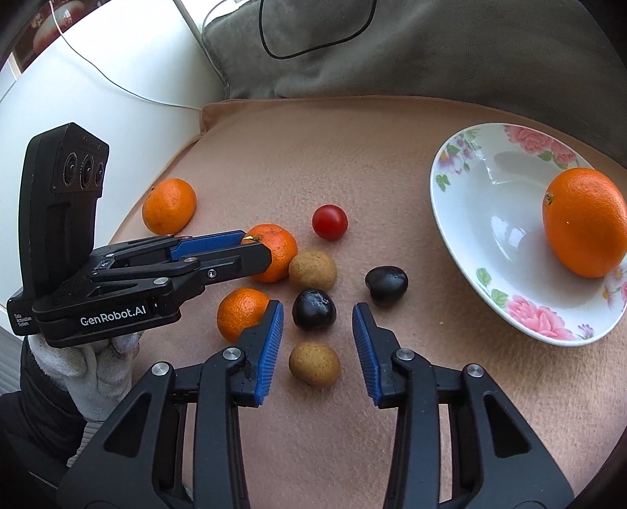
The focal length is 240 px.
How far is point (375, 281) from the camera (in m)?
0.127
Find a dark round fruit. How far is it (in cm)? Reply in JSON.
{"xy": [314, 311], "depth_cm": 12.7}
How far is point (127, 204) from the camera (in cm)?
32.8
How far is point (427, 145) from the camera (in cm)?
19.1
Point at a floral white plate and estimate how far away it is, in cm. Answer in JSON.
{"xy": [493, 174], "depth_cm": 14.1}
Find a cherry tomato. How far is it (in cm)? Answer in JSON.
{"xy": [329, 221], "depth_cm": 16.0}
